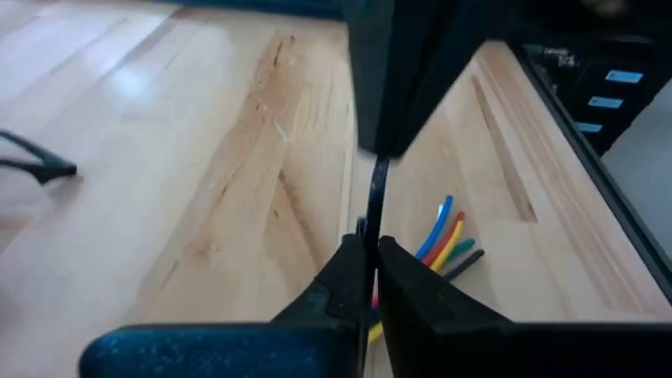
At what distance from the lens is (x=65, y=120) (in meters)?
0.267

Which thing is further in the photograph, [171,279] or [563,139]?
[563,139]

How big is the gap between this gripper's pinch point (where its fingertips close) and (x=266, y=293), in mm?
96

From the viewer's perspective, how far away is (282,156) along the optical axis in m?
0.259

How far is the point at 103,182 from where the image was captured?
22.8cm

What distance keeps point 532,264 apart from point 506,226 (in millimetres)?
30

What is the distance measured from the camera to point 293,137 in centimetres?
27.7

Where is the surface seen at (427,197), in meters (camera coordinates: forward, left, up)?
(0.243, -0.063, -0.004)

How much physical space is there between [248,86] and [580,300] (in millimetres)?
306

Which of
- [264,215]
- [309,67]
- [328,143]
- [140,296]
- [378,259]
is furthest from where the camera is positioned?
[309,67]

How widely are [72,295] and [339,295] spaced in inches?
7.00

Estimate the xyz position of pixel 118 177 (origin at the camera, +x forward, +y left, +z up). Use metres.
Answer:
(0.231, 0.151, 0.010)

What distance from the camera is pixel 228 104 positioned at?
0.301 m

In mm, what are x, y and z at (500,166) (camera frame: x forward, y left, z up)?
(272, -130, 21)

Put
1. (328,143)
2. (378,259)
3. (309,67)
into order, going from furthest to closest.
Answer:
(309,67), (328,143), (378,259)

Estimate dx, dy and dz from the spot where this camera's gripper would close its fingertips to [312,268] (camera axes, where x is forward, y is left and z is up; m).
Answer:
(0.087, 0.025, -0.025)

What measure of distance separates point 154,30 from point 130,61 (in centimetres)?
7.3

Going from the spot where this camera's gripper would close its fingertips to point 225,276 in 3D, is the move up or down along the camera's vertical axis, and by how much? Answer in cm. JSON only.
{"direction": "down", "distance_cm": 2.8}

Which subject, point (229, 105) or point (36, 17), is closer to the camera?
point (229, 105)

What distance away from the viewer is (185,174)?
0.783ft

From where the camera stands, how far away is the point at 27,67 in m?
0.314

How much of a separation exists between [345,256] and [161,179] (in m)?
0.193

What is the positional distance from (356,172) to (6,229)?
8.60 inches

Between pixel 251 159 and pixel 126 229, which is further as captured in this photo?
pixel 251 159

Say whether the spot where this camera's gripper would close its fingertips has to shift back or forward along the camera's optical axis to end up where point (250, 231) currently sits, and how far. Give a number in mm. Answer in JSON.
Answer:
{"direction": "forward", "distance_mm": 101}

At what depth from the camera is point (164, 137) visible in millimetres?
264

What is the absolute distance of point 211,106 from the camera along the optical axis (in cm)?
29.6
